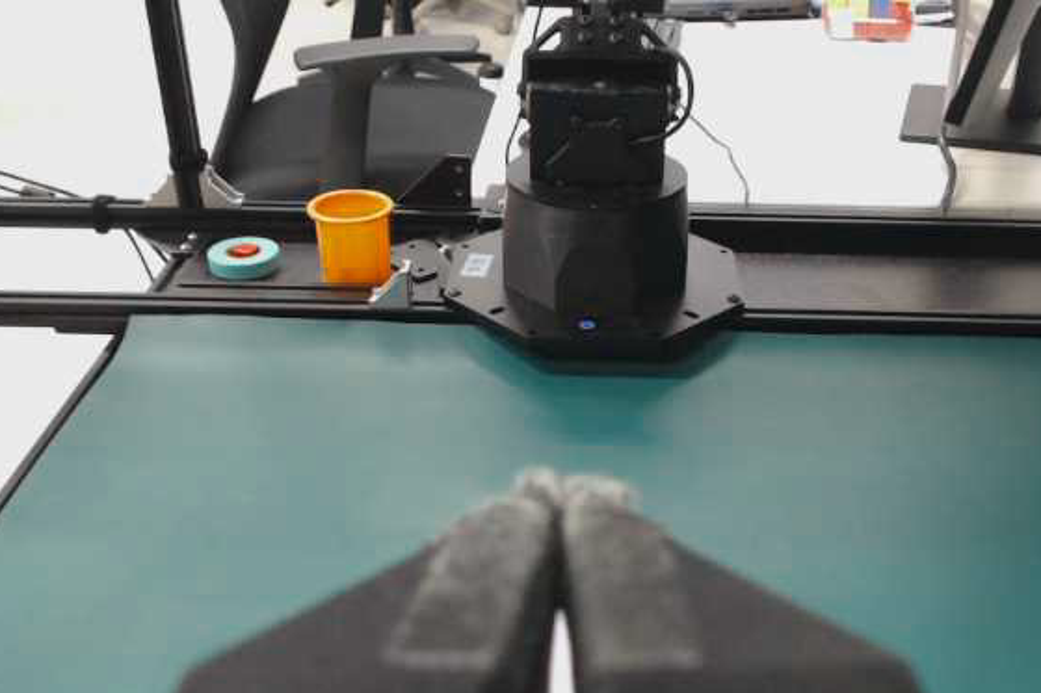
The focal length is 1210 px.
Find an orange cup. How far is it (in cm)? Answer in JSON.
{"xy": [352, 235], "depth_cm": 87.2}
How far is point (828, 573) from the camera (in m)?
0.615
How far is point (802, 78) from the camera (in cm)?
167.6
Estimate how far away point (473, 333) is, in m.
0.847
